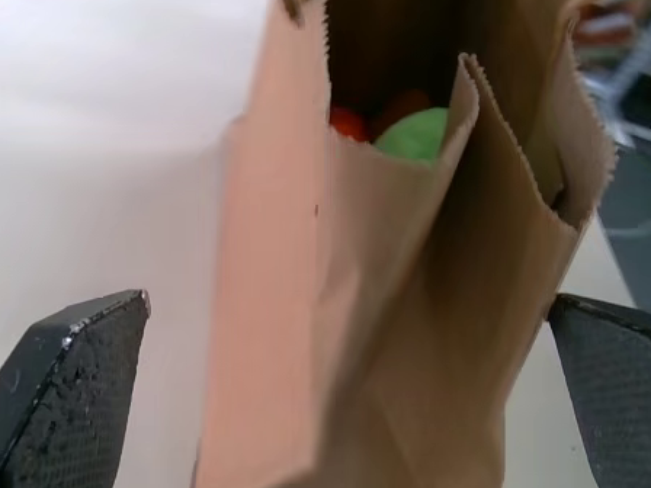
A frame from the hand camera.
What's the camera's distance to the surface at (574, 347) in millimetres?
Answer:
92 mm
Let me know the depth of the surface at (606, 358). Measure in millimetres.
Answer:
84 mm
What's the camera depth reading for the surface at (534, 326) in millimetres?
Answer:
96 mm
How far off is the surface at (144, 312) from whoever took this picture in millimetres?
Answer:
98 mm
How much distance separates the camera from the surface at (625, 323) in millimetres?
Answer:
82 mm
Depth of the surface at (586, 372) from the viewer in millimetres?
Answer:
90 mm
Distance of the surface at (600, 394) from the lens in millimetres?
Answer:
86 mm
